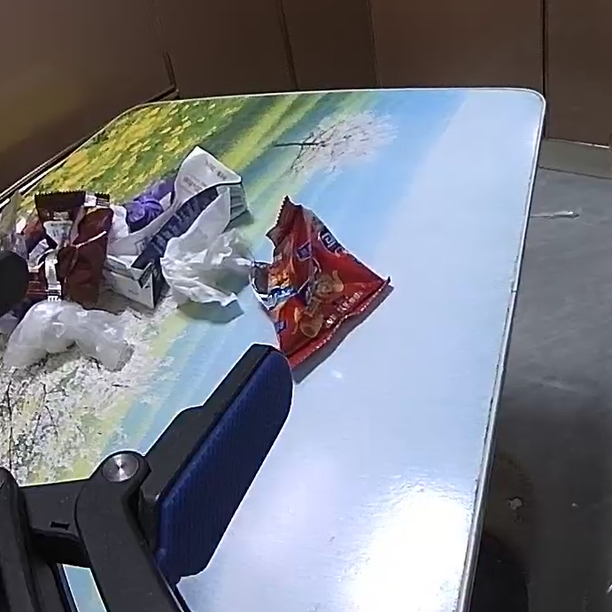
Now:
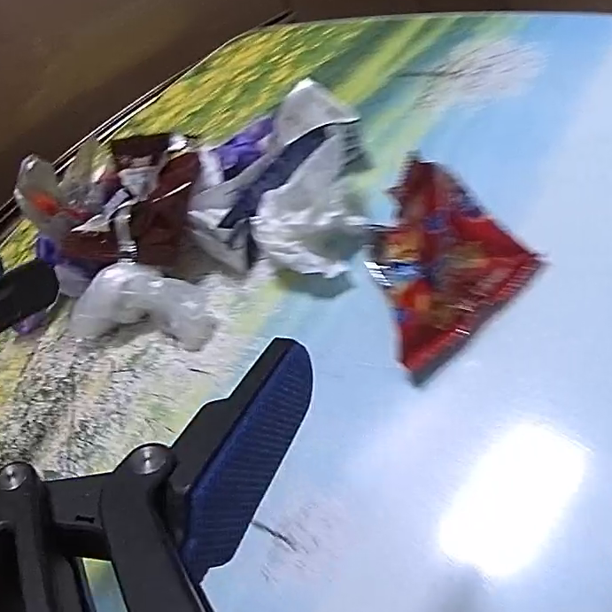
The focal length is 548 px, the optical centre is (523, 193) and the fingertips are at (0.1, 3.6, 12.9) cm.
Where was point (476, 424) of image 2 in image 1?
[338, 417]
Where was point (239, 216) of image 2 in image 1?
[147, 260]
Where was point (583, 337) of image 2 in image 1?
[419, 341]
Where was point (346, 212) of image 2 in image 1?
[234, 254]
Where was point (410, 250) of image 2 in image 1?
[284, 278]
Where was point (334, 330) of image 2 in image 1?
[227, 349]
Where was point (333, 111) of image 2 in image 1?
[222, 173]
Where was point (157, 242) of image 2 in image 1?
[79, 281]
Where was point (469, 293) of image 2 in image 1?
[332, 311]
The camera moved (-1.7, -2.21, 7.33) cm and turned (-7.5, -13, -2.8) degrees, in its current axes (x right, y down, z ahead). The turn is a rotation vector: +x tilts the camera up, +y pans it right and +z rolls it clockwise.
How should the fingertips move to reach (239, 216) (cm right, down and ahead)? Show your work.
Match in image 1: (147, 260)
Lens distortion: too large to triangulate
Depth ≈ 28.0 cm
Right of the camera ≈ -16.1 cm
Down from the camera ≈ 1.3 cm
From the fingertips = (right, down, depth) - fingertips = (-16.1, 1.3, 28.0) - (0.1, 3.6, 12.9) = (-16.2, -2.3, 15.1) cm
Between the fingers? no
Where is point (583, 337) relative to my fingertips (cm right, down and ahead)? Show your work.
Match in image 1: (419, 341)
Lens distortion: small
With the camera's turn undone = (419, 341) rotated by (7.5, 13, 2.8) degrees = (541, 262)
Shift in y = 262 - 337 = -75 px
Pixels from centre = 262 - 193 = 69 px
Depth = (focal length · move down - pixels from centre · move ahead) / shift = (548 · (-2.21) - 69 · 7.33) / (-75) = (-1211.08 - 505.77) / (-75) = -1716.85 / (-75) = 22.9 cm
Right of the camera ≈ 2.5 cm
Down from the camera ≈ 6.2 cm
From the fingertips = (right, down, depth) - fingertips = (2.5, 6.2, 22.9) - (0.1, 3.6, 12.9) = (2.4, 2.6, 10.0) cm
Between the fingers? no
